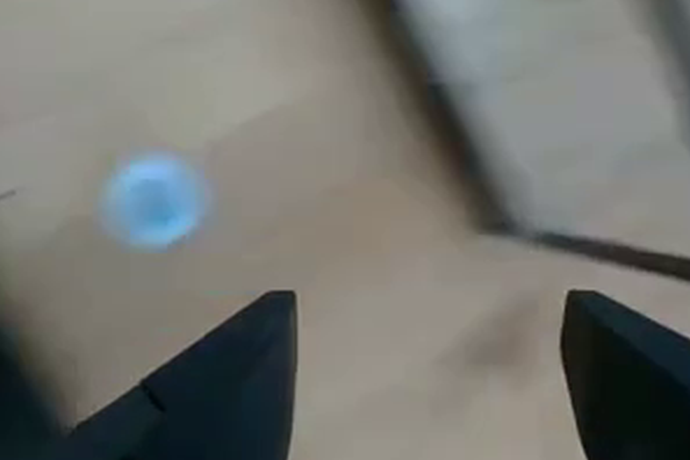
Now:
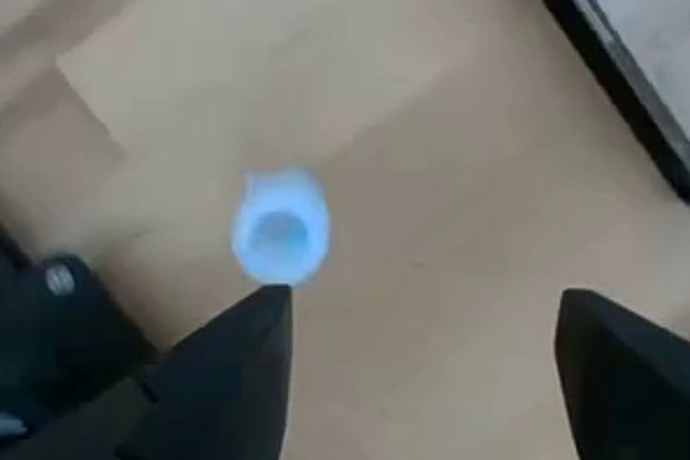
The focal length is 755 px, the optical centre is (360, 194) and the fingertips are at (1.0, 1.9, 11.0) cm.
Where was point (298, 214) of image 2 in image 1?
[176, 182]
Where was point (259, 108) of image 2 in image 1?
[130, 98]
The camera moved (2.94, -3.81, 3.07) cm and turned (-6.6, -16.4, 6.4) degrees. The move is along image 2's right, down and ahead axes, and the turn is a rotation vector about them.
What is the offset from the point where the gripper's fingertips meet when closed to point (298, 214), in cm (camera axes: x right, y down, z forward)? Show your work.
In image 1: (176, 182)
Lens distortion: small
Without the rotation = (176, 182) rotated by (6.6, 16.4, -6.4) degrees = (390, 104)
Parallax in y = 104 - 214 = -110 px
Pixels from centre = 104 - 194 = -90 px
Depth = (focal length * move down - pixels from centre * move ahead) / parallax = (755 * (-3.81) - (-90) * 3.07) / (-110) = (-2876.55 - (-276.3)) / (-110) = -2600.25 / (-110) = 23.6 cm
Right of the camera = (x - centre x) * depth / focal length = (298 - 360) * 23.6 / 755 = -1.9 cm
Down from the camera = (y - centre y) * depth / focal length = (214 - 194) * 23.6 / 755 = 0.6 cm
From the fingertips = (right, down, depth) - fingertips = (-1.9, 0.6, 23.6) - (1.0, 1.9, 11.0) = (-2.9, -1.3, 12.6) cm
Would closing now pinch that exact spot? no
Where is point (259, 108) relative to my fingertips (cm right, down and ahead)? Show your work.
In image 1: (130, 98)
Lens distortion: small
Without the rotation = (130, 98) rotated by (6.6, 16.4, -6.4) degrees = (337, 28)
Parallax in y = 28 - 108 = -80 px
Pixels from centre = 28 - 194 = -166 px
Depth = (focal length * move down - pixels from centre * move ahead) / parallax = (755 * (-3.81) - (-166) * 3.07) / (-80) = (-2876.55 - (-509.62)) / (-80) = -2366.93 / (-80) = 29.6 cm
Right of the camera = (x - centre x) * depth / focal length = (259 - 360) * 29.6 / 755 = -4.0 cm
Down from the camera = (y - centre y) * depth / focal length = (108 - 194) * 29.6 / 755 = -3.4 cm
From the fingertips = (right, down, depth) - fingertips = (-4.0, -3.4, 29.6) - (1.0, 1.9, 11.0) = (-5.0, -5.3, 18.6) cm
Would closing now pinch that exact spot? no
